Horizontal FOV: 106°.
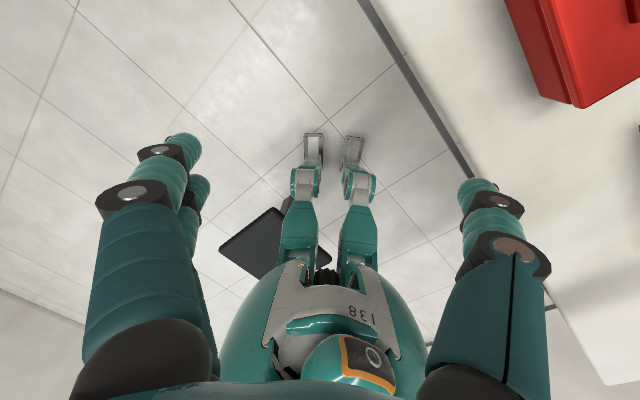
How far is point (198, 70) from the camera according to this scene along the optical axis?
1079mm

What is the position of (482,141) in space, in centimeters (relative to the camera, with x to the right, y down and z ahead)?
(21.7, -7.8, 32.3)

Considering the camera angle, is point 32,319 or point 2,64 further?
point 32,319

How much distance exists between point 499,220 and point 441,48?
261 millimetres

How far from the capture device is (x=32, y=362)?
2073 mm

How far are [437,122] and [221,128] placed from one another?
0.995m

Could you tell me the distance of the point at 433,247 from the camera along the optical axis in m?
1.580

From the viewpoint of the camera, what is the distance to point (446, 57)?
273mm

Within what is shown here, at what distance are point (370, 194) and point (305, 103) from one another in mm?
580

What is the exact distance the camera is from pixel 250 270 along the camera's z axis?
3.544 ft

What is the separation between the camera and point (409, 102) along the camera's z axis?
1101mm

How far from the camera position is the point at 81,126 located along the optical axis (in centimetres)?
125.9

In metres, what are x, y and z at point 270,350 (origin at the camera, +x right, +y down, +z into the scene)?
(-0.068, 0.207, 0.333)

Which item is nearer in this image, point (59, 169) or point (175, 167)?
point (175, 167)

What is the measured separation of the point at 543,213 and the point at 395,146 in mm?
889

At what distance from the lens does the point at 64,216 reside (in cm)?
162.2

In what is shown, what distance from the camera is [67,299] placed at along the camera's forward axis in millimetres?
2190

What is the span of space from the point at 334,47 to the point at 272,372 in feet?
3.619

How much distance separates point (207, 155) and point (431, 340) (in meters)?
2.408

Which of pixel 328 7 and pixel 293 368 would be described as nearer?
pixel 293 368

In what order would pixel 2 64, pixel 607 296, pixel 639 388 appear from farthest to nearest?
pixel 639 388, pixel 2 64, pixel 607 296

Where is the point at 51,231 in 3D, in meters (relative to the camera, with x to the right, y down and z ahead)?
(-1.900, 0.223, 1.710)

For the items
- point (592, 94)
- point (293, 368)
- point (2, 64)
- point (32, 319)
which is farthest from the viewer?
point (32, 319)
